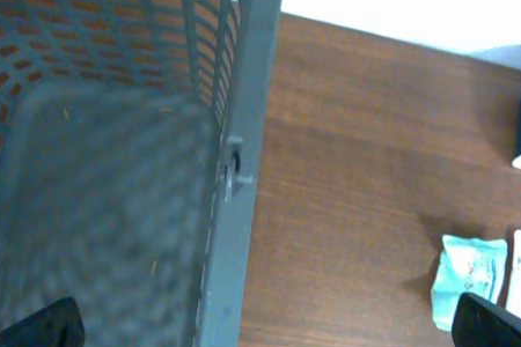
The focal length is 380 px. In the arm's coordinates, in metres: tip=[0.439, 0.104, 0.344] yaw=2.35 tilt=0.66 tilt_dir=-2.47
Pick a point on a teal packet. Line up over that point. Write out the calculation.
Teal packet: pixel (471, 257)
Spot straight below the gripper: (243, 272)
Error right in the picture ≈ 0.264 m
Error up in the picture ≈ 0.020 m
Picture right, in the arm's axes = (cos(yaw), sin(yaw)) = (cos(2.35), sin(2.35)) = (-0.703, 0.711)
Picture up, in the arm's axes = (-sin(yaw), cos(yaw)) = (-0.711, -0.703)
Move = error right × picture right + error up × picture up = 0.264 × (-0.703, 0.711) + 0.020 × (-0.711, -0.703) = (-0.200, 0.174) m
New position = tip + move = (0.439, 0.104) + (-0.200, 0.174) = (0.239, 0.278) m
Length of the move = √((-0.200)² + 0.174²) = 0.265 m
Lined up before the move (within 0.02 m)? 0.265 ≥ 0.02, so no
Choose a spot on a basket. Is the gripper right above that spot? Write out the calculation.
Basket: pixel (86, 78)
Spot straight below the gripper: (243, 272)
Error right in the picture ≈ -0.189 m
Error up in the picture ≈ 0.218 m
Picture right, in the arm's axes = (cos(yaw), sin(yaw)) = (cos(2.35), sin(2.35)) = (-0.703, 0.711)
Picture up, in the arm's axes = (-sin(yaw), cos(yaw)) = (-0.711, -0.703)
Move = error right × picture right + error up × picture up = -0.189 × (-0.703, 0.711) + 0.218 × (-0.711, -0.703) = (-0.022, -0.288) m
New position = tip + move = (0.439, 0.104) + (-0.022, -0.288) = (0.417, -0.184) m
Length of the move = √((-0.022)² + (-0.288)²) = 0.289 m
Lined up (within 0.02 m)? 0.289 ≥ 0.02, so no
